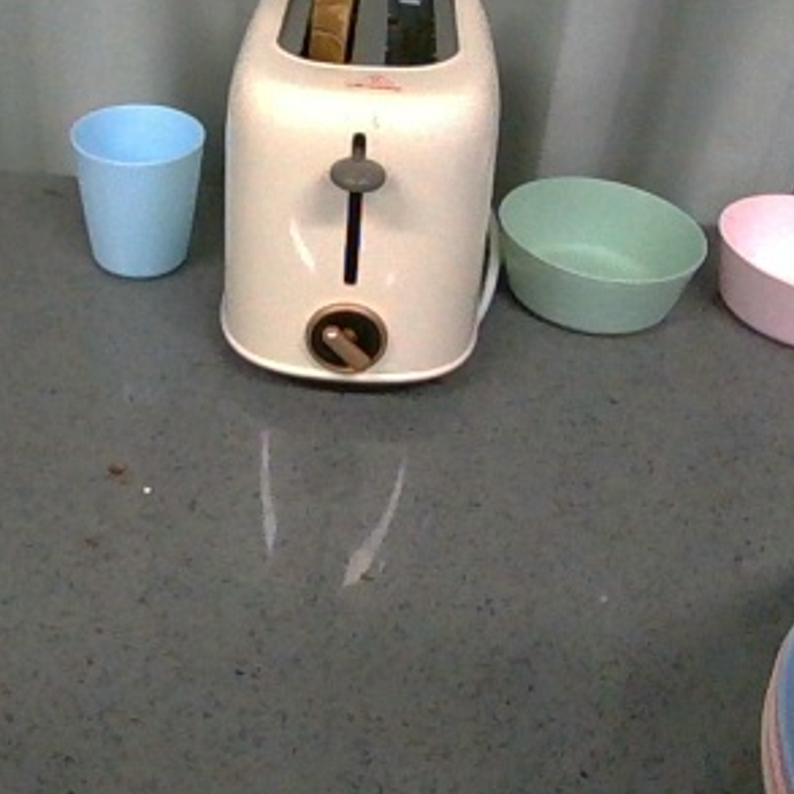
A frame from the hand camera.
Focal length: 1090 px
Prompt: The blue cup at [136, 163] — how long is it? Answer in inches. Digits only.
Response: 4.2

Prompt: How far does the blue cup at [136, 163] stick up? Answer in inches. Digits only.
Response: 3.3

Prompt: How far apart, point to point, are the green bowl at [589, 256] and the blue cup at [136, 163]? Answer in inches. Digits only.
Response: 11.5

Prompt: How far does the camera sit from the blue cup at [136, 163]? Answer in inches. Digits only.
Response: 23.3

